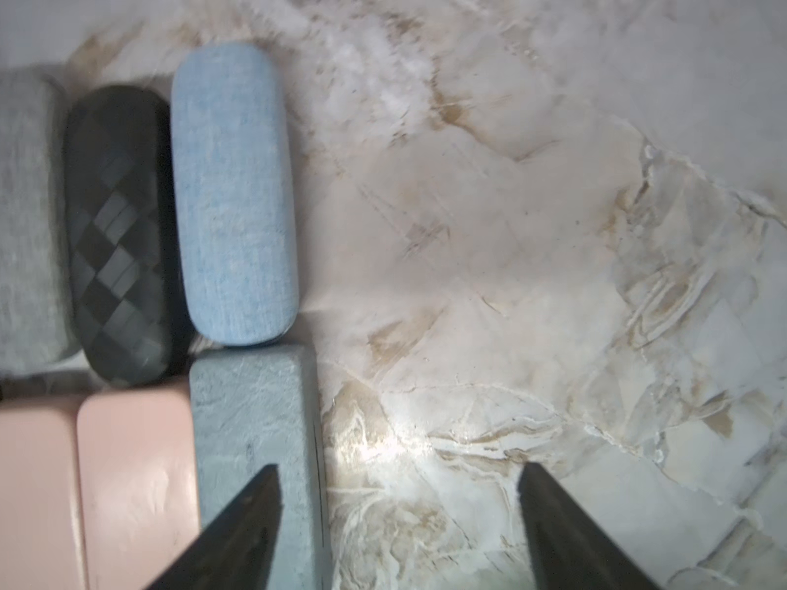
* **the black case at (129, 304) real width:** 57 mm
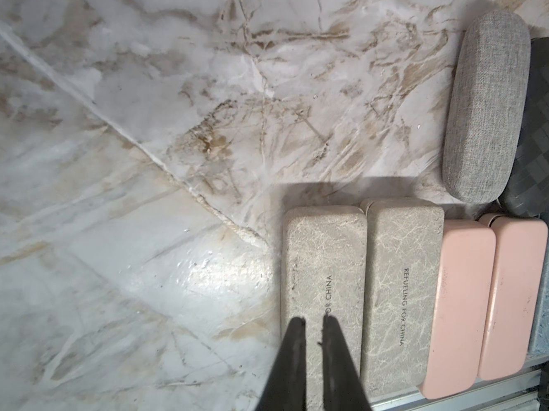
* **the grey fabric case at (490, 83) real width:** 60 mm
